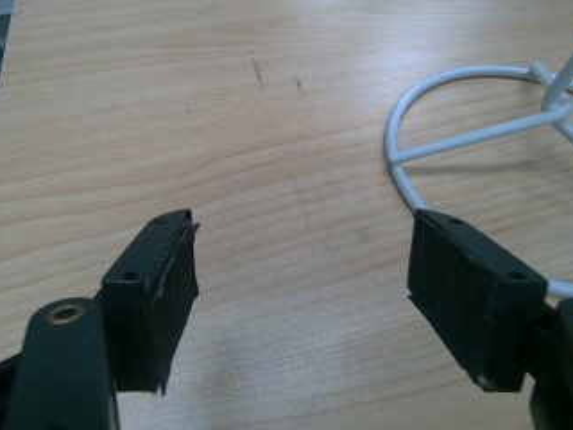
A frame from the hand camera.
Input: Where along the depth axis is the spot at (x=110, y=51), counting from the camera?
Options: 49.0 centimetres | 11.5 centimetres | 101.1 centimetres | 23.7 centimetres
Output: 23.7 centimetres
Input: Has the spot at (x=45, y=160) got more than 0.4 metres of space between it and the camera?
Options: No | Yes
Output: No
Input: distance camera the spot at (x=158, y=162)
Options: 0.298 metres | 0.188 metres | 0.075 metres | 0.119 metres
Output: 0.188 metres
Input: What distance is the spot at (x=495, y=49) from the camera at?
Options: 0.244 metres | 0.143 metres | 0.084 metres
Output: 0.244 metres
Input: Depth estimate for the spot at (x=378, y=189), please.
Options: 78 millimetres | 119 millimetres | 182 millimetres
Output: 182 millimetres
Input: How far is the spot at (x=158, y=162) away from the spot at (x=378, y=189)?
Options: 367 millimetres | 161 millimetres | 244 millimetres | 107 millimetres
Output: 107 millimetres
